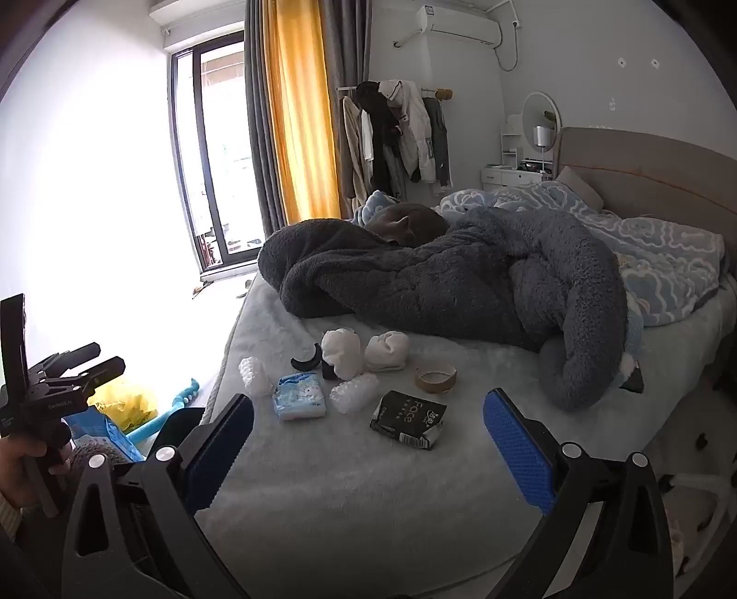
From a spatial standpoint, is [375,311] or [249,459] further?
[375,311]

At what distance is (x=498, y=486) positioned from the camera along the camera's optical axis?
0.21 meters

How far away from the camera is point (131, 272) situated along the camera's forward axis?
3.941 feet

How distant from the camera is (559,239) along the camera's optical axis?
27.8 cm

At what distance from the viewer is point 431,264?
51.5cm

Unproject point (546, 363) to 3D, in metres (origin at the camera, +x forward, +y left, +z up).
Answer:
(0.320, -0.238, -0.070)

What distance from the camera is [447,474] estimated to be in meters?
0.23

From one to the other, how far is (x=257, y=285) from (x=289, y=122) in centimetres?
159.7

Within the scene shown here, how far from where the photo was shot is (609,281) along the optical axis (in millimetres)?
197

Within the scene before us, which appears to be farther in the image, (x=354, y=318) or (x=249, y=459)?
(x=354, y=318)

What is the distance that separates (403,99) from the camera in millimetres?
1665

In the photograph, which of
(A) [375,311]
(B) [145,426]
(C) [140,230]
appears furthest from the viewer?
(C) [140,230]

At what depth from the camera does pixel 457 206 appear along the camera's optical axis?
964mm

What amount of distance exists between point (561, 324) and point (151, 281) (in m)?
1.99

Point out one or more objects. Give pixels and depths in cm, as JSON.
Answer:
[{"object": "cat", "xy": [406, 226], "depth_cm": 69.4}, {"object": "blue tissue pack", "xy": [298, 396], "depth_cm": 33.2}, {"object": "grey blanket", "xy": [461, 286], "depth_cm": 44.8}, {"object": "tape roll", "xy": [435, 379], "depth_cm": 34.8}]

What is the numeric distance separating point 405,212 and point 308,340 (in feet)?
1.58

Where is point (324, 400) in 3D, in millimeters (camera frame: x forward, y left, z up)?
(342, 55, -113)

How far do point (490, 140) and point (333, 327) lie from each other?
255.4 centimetres
